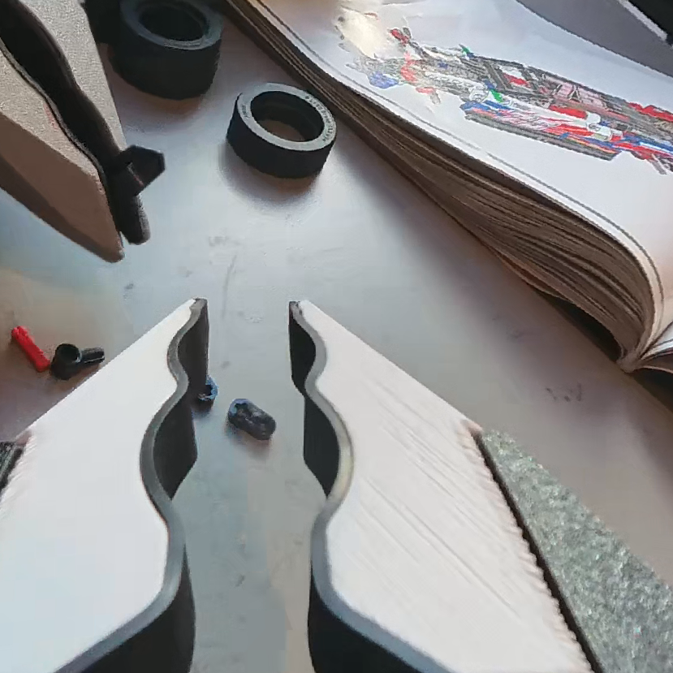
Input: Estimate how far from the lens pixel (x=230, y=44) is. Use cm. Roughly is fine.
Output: roughly 31 cm
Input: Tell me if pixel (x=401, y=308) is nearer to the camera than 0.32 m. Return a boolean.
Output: true
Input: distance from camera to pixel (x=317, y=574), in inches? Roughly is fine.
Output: roughly 3 in
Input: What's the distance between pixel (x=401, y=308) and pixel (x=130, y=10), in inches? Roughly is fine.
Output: roughly 6 in
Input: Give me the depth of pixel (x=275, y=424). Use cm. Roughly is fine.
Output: roughly 20 cm
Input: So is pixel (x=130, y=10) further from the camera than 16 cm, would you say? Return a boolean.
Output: true
